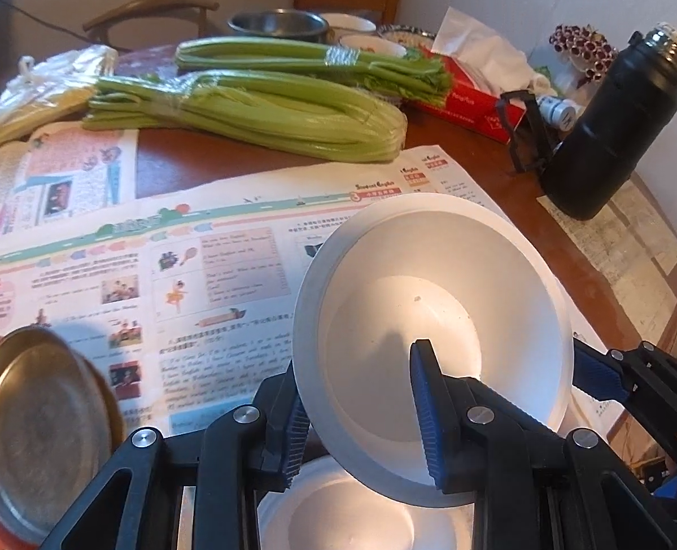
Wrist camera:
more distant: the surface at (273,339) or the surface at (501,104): surface at (501,104)
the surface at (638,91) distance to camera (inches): 9.2
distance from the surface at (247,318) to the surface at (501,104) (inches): 14.9
